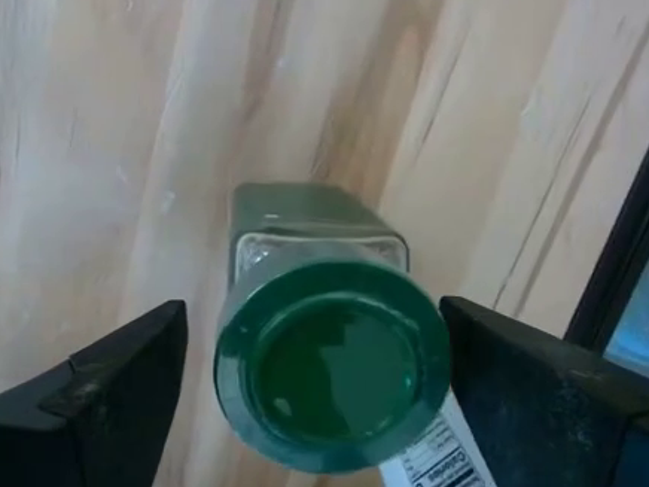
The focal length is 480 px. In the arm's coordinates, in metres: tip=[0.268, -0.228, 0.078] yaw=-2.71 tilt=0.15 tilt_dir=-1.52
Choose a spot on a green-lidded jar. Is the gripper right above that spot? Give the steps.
Green-lidded jar: at (334, 364)
Where the gripper would land: (307, 319)
Error right in the picture ≈ 0.001 m
Error up in the picture ≈ 0.002 m
Picture right, in the arm's axes = (cos(yaw), sin(yaw)) = (cos(-2.71), sin(-2.71)) = (-0.908, -0.418)
Picture up, in the arm's axes = (-sin(yaw), cos(yaw)) = (0.418, -0.908)
Move = error right * picture right + error up * picture up = 0.001 * (-0.908, -0.418) + 0.002 * (0.418, -0.908) = (0.000, -0.002) m
New position = tip + move = (0.268, -0.228) + (0.000, -0.002) = (0.268, -0.230) m
Distance to move = sqrt(0.000^2 + (-0.002)^2) = 0.002 m
Lined up (within 0.02 m)? 0.002 < 0.02, so yes
